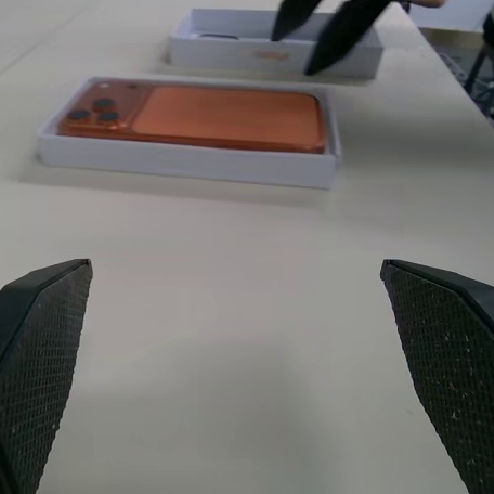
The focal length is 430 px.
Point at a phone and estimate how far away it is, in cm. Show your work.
Pixel: (159, 112)
Opposite edges: (72, 105), (324, 125)
Apparent size = sqrt((324 - 72)**2 + (125 - 105)**2) = 253 px
Physical size ~ 15.6 cm
Distance = focal length * physical size / apparent size = 430 * 15.6 / 253 = 26.5 cm
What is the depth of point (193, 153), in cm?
23.6
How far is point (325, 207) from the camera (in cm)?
22.2
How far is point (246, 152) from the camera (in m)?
0.233
